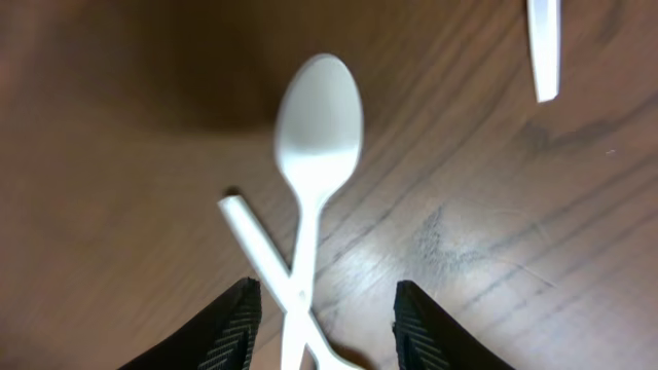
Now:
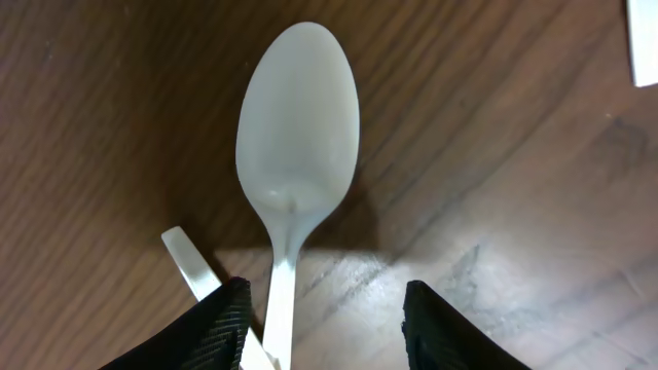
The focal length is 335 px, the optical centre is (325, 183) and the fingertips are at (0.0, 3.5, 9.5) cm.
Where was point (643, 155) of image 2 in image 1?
[545, 146]
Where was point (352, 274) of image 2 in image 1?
[354, 229]
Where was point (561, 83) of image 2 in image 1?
[493, 99]
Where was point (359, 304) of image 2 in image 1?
[359, 250]
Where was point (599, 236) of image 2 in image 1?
[520, 200]
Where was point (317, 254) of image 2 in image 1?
[330, 214]
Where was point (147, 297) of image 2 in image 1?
[208, 247]
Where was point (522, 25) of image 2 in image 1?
[467, 61]
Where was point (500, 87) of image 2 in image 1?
[453, 101]
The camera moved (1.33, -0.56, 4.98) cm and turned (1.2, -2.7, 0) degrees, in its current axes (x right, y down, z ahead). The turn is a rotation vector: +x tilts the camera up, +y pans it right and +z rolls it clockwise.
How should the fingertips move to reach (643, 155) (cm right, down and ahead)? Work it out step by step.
Same point in image 1: (545, 146)
Lens distortion: small
Corrected for the turn = (545, 146) rotated by (-1.2, 2.7, 0) degrees = (568, 152)
Disparity in x = 568 − 643 = -75 px
Pixels from centre = 568 − 325 = 243 px
Depth = (focal length × move right − pixels from centre × move ahead) ÷ disparity = (335 × 1.33 − 243 × 4.98) ÷ (-75) = (445.55 − 1210.14) ÷ (-75) = -764.59 ÷ (-75) = 10.2 cm
Right of the camera = (x − centre x) × depth ÷ focal length = (643 − 325) × 10.2 ÷ 335 = 9.7 cm
Down from the camera = (y − centre y) × depth ÷ focal length = (155 − 183) × 10.2 ÷ 335 = -0.9 cm
Offset = (right, down, depth) − fingertips = (9.7, -0.9, 10.2) − (0.0, 3.5, 9.5) = (9.7, -4.4, 0.7) cm
Is that point where the fingertips would close? no
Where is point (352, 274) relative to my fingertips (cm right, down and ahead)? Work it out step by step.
Same point in image 1: (354, 229)
Lens distortion: small
Corrected for the turn = (354, 229) rotated by (-1.2, 2.7, 0) degrees = (370, 236)
Disparity in y = 236 − 274 = -38 px
Pixels from centre = 236 − 183 = 53 px
Depth = (focal length × move down − pixels from centre × move ahead) ÷ disparity = (335 × (-0.56) − 53 × 4.98) ÷ (-38) = (-187.6 − 263.94) ÷ (-38) = -451.54 ÷ (-38) = 11.9 cm
Right of the camera = (x − centre x) × depth ÷ focal length = (352 − 325) × 11.9 ÷ 335 = 1.0 cm
Down from the camera = (y − centre y) × depth ÷ focal length = (274 − 183) × 11.9 ÷ 335 = 3.2 cm
Offset = (right, down, depth) − fingertips = (1.0, 3.2, 11.9) − (0.0, 3.5, 9.5) = (1.0, -0.3, 2.4) cm
Is that point where the fingertips would close? no
